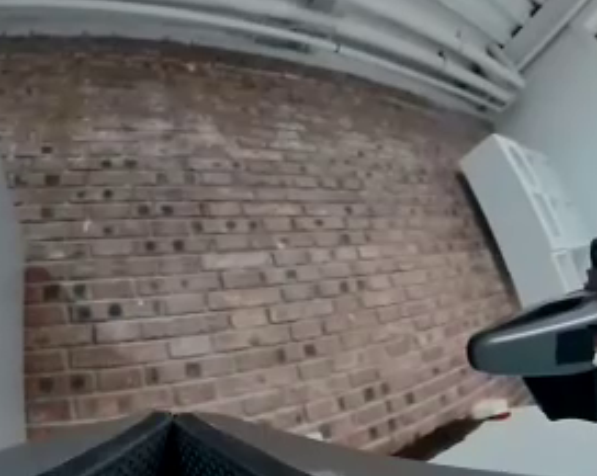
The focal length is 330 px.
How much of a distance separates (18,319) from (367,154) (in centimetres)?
151.2

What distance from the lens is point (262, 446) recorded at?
3.41 inches

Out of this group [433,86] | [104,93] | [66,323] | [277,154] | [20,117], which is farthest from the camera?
[433,86]

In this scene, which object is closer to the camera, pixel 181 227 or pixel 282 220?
pixel 181 227

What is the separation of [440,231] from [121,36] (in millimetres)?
1682

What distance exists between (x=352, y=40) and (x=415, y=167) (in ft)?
2.37

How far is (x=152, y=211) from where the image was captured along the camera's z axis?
90.2 cm

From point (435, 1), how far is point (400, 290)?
193.0 centimetres

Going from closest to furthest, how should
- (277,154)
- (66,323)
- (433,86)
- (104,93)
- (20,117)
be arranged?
(66,323) < (20,117) < (104,93) < (277,154) < (433,86)

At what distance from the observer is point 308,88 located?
1632 mm

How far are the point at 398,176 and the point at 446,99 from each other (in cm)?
126.1

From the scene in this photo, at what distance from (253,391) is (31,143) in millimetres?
999

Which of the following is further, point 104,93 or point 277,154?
point 277,154

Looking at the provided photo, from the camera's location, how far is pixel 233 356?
85.0 centimetres

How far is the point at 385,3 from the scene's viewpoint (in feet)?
5.08

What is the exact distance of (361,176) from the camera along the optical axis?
1.49 m

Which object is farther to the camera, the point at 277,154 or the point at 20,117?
the point at 277,154

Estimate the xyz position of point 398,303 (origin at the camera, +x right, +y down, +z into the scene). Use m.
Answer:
(0.369, 0.234, 1.270)

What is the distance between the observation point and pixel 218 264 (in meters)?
0.94

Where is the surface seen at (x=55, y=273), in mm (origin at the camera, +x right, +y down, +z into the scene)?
(-595, 89, 674)

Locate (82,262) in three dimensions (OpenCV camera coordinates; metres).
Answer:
(-0.545, 0.061, 0.726)

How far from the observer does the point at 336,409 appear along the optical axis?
3.132ft

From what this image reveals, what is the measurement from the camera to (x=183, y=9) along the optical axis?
1173 mm
